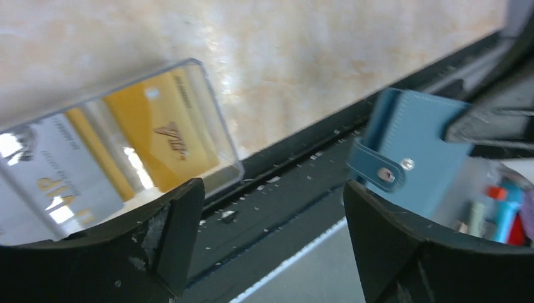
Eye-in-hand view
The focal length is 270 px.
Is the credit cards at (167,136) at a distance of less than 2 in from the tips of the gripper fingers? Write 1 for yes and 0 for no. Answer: 0
